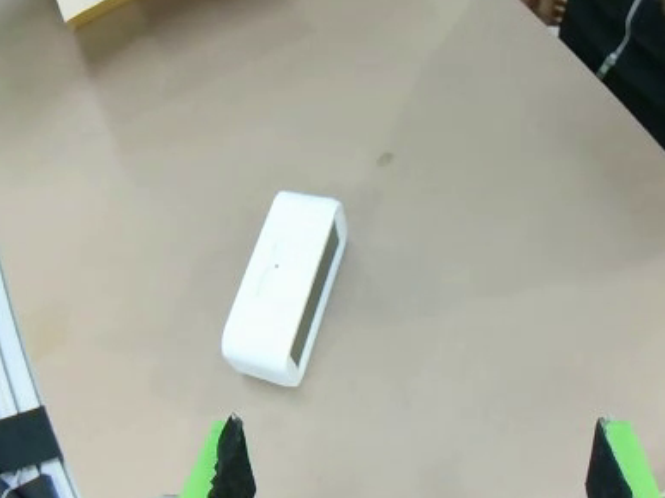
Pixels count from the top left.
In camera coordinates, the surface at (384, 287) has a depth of 497 millimeters.
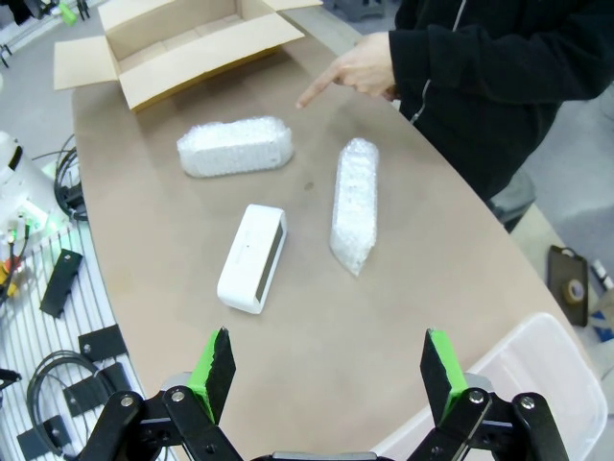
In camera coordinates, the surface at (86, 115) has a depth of 643 millimeters.
